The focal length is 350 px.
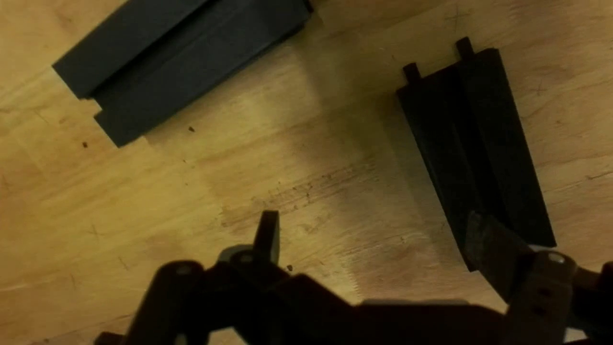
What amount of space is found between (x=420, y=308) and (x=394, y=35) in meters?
0.19

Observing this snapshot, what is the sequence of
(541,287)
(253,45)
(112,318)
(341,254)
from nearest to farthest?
(541,287) → (253,45) → (341,254) → (112,318)

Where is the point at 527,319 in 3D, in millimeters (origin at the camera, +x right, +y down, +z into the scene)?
(50, 33, 80)

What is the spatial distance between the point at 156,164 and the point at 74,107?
7.5 cm

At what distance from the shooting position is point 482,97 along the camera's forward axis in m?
0.22

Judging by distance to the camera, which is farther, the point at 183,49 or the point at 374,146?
the point at 374,146

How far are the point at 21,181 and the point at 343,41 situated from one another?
29.8cm

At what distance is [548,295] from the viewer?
0.09m

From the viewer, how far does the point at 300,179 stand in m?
0.28

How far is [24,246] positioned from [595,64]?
1.593 feet

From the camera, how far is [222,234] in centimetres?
30.3

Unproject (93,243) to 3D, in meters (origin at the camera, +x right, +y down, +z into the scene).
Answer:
(-0.198, 0.063, 0.323)

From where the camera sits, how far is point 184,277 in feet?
0.33

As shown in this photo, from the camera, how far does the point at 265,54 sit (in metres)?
0.25

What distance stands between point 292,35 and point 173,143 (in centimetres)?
12.5

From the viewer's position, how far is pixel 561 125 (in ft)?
0.79

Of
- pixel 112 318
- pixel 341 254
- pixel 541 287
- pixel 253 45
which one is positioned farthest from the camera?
pixel 112 318

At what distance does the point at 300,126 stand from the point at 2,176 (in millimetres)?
267

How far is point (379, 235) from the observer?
28.7 centimetres

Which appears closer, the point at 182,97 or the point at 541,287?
the point at 541,287

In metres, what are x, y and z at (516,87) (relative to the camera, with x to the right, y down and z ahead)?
(0.139, -0.058, 0.235)

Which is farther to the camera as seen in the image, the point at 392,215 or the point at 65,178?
the point at 65,178

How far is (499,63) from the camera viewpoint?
217 millimetres
